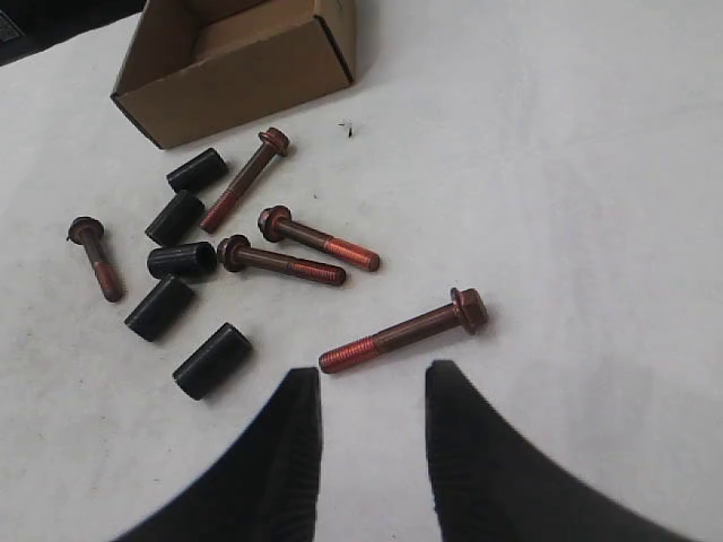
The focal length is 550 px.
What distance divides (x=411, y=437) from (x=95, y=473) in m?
0.15

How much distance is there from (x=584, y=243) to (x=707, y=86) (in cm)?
9.5

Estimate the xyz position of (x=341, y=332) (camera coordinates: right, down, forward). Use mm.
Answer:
(-10, 39, 252)

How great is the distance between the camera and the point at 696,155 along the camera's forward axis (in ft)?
0.76

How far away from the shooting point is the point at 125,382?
0.932ft

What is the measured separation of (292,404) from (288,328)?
0.543 feet

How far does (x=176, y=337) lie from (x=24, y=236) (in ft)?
0.61

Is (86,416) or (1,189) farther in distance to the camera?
(1,189)

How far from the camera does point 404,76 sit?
335 millimetres

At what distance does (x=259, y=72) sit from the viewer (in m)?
0.34

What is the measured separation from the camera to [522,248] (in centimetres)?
24.0

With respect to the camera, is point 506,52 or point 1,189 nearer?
point 506,52

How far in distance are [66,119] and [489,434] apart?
1.601 ft

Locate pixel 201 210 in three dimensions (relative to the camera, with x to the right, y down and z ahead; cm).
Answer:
(-9.8, -2.2, 33.6)

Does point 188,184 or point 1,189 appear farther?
point 1,189

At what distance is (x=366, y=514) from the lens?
0.20 meters

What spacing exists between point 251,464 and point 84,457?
0.752 feet

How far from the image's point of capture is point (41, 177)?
0.43m

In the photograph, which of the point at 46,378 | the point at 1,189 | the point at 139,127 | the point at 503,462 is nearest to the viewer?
the point at 503,462

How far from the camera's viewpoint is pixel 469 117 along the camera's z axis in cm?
29.5

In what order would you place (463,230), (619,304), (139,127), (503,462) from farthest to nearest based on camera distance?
1. (139,127)
2. (463,230)
3. (619,304)
4. (503,462)

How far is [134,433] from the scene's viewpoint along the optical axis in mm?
264

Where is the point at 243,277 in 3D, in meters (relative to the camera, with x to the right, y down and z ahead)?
(-0.064, 0.016, 0.294)
